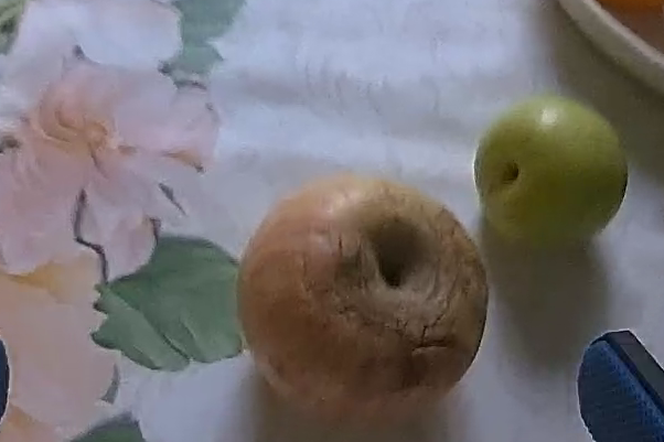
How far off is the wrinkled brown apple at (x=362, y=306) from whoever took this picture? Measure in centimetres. 16.3
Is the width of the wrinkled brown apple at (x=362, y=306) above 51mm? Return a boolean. true
